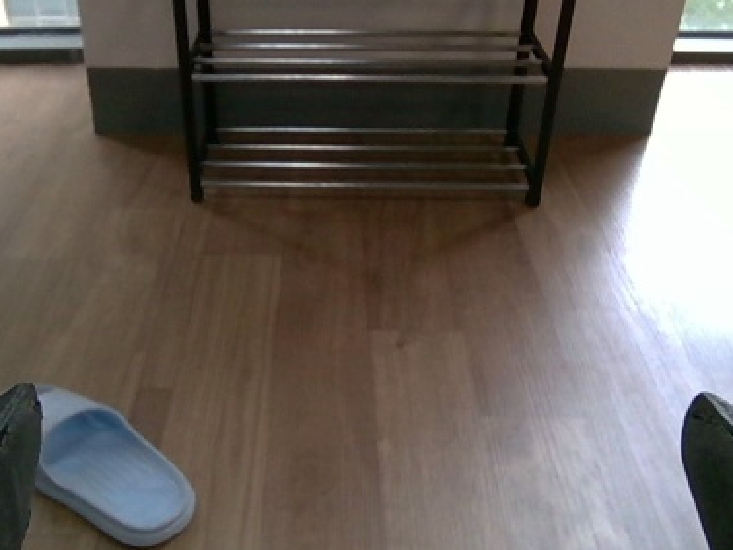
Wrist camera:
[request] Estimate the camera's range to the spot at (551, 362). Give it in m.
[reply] I'd say 0.864 m.
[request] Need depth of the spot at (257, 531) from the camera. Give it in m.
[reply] About 0.679 m from the camera.
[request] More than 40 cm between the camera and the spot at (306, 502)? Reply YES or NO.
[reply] YES
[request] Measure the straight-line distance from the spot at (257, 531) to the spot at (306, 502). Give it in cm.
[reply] ~5.2 cm
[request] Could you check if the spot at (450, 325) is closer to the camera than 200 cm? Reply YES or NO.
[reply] YES
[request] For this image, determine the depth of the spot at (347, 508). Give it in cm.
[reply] About 70.2 cm from the camera.
